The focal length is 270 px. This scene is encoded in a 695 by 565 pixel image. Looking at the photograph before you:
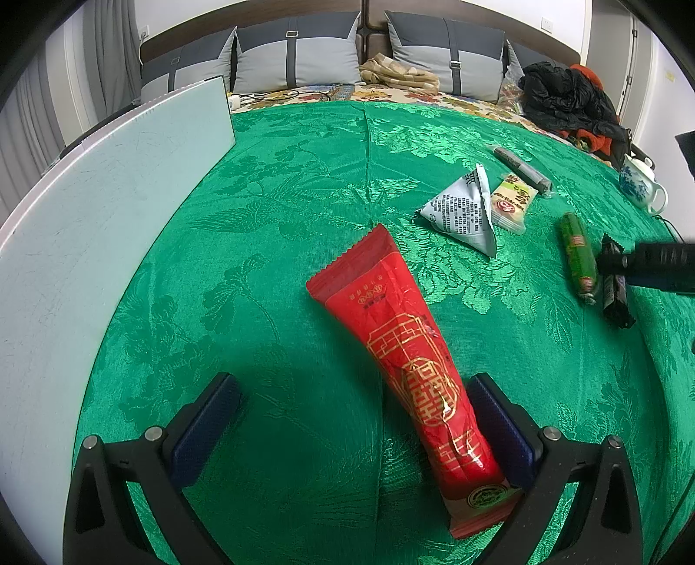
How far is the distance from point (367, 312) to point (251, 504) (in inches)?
3.72

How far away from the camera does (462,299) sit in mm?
141

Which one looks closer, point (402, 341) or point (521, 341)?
point (402, 341)

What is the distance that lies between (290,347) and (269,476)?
0.06 metres

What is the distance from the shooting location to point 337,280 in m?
0.11

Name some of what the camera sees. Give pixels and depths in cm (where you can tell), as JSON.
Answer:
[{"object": "silver triangular packet", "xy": [462, 213], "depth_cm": 15.3}, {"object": "green cloth", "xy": [282, 217], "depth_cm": 18.5}, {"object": "white board", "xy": [87, 217]}, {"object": "long red snack packet", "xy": [408, 360], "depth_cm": 8.7}]

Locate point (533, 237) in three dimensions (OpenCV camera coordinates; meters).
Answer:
(0.149, -0.049, 0.177)

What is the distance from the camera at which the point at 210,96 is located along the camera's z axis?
0.649 feet

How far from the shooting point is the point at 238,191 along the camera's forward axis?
0.21 metres

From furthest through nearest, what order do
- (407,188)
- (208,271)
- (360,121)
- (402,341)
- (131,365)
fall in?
(360,121)
(407,188)
(208,271)
(131,365)
(402,341)

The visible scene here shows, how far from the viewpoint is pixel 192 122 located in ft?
0.61

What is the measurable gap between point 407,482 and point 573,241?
207 millimetres

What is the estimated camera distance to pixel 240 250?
0.539ft

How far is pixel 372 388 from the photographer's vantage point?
0.371 ft

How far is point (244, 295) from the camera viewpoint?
143mm

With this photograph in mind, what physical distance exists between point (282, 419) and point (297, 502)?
3.8cm

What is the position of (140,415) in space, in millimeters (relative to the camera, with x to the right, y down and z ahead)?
(-110, 61, 98)

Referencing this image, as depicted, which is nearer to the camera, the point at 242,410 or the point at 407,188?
the point at 242,410
